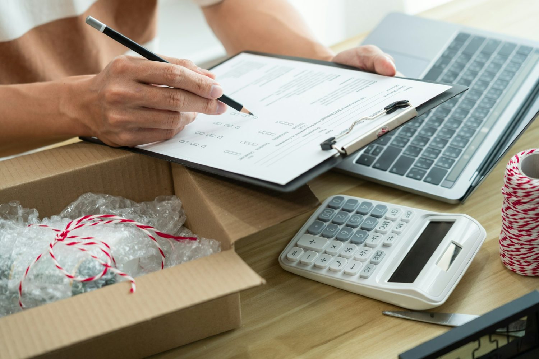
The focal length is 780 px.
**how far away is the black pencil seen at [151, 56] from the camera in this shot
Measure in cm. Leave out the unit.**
68.1

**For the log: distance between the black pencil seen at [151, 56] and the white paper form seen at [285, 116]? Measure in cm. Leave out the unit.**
12.9

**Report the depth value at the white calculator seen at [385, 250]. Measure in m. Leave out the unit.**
0.630

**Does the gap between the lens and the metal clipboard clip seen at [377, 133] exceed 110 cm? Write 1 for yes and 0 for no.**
0

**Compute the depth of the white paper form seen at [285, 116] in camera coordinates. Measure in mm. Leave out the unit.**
681

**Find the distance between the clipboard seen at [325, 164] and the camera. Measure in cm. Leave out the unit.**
59.8

